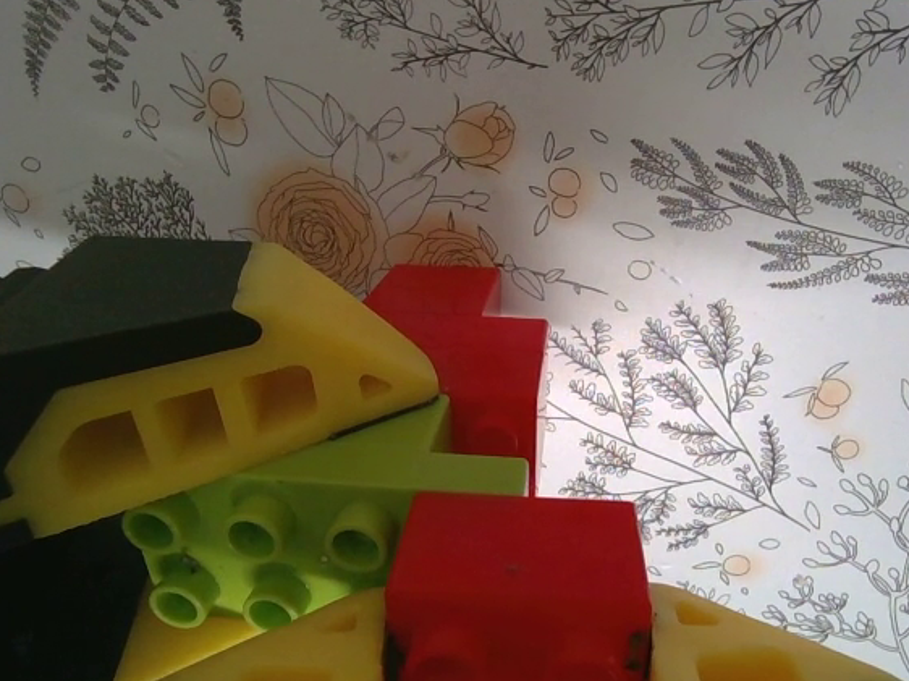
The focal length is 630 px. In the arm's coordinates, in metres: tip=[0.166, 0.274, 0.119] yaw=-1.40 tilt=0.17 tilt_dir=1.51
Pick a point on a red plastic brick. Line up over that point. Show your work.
Red plastic brick: at (520, 605)
Spot straight below the gripper: (512, 620)
Error right in the image ≈ 0.003 m
Error up in the image ≈ 0.016 m
Image right, in the arm's axes = (cos(yaw), sin(yaw)) = (cos(-1.40), sin(-1.40)) = (0.170, -0.985)
Image up, in the arm's axes = (-sin(yaw), cos(yaw)) = (0.985, 0.170)
Move = error right × image right + error up × image up = 0.003 × (0.170, -0.985) + 0.016 × (0.985, 0.170) = (0.016, 0.000) m
Goal = tip + move = (0.166, 0.274) + (0.016, 0.000) = (0.182, 0.274) m
Length of the move = √(0.016² + 0.000²) = 0.016 m
Lined up before moving (within 0.02 m)? 0.016 < 0.02, so yes
